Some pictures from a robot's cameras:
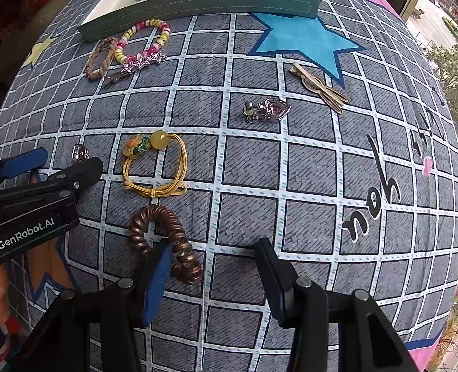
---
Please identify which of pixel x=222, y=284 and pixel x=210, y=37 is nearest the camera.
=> pixel x=222, y=284
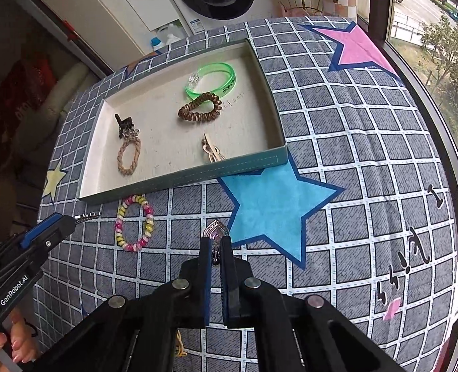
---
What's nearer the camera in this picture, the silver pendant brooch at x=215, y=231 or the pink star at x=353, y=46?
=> silver pendant brooch
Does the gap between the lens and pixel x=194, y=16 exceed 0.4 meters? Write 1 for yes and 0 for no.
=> 1
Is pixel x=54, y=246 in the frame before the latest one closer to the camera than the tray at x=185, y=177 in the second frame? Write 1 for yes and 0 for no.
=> 1
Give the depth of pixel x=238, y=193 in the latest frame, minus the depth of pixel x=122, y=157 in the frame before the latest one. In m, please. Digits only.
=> 0.072
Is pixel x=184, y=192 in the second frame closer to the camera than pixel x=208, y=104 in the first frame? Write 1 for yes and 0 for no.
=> 0
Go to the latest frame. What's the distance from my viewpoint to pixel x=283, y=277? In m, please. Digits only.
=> 0.175
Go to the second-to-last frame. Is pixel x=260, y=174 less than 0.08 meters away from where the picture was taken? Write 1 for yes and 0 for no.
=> 0
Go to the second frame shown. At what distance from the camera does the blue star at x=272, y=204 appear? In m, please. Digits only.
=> 0.202
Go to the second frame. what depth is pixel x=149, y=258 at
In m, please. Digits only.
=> 0.219
